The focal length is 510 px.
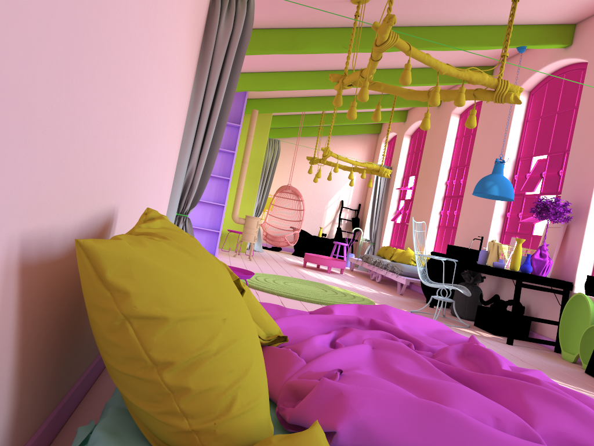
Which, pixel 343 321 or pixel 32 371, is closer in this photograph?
pixel 32 371

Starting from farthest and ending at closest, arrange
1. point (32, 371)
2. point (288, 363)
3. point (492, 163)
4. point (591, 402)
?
point (492, 163), point (591, 402), point (288, 363), point (32, 371)

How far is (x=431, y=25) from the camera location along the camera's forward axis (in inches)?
253

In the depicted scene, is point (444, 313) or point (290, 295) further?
point (444, 313)

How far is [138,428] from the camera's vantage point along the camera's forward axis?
1.48m

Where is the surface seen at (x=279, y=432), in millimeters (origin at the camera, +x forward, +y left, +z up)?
(1623, 56, -641)

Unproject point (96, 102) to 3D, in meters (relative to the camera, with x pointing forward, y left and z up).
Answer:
(1.52, 0.59, 0.37)

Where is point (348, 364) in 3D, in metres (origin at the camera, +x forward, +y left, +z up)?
(2.03, -0.20, -0.53)

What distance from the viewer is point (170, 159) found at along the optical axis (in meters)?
3.77

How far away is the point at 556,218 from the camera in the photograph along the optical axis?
19.4 ft

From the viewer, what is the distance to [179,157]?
4.28 m

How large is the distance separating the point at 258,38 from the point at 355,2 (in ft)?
4.22

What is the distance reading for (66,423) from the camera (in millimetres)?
1883

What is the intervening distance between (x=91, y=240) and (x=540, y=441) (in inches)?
60.9

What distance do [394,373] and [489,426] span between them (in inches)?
17.6

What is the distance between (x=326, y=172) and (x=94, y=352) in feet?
42.0

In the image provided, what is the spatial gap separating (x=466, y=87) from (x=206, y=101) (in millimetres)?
6788

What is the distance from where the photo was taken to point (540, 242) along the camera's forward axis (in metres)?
6.49

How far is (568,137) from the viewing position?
6786 millimetres

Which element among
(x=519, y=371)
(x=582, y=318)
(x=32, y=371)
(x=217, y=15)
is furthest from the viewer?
(x=582, y=318)

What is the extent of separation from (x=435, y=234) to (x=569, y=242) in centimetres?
417

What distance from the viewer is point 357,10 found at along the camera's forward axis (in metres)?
5.44

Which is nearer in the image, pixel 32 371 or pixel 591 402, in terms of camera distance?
pixel 32 371
